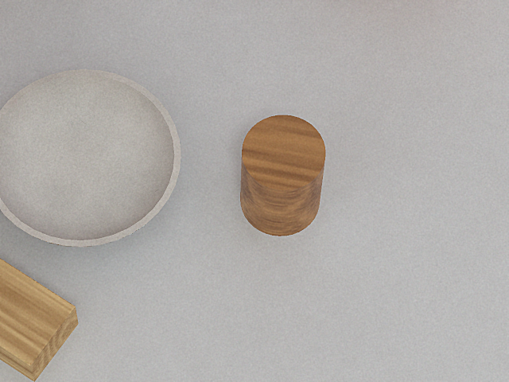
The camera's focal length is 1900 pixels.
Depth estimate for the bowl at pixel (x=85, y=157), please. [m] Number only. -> 0.869
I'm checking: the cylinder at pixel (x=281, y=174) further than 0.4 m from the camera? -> Yes.
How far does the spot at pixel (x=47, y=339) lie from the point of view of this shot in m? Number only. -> 0.812
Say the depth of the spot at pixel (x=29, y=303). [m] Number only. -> 0.819
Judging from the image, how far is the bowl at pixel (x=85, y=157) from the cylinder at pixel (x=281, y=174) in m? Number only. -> 0.103
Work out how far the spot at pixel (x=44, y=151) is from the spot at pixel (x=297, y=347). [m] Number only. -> 0.149
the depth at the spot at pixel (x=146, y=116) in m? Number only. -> 0.868
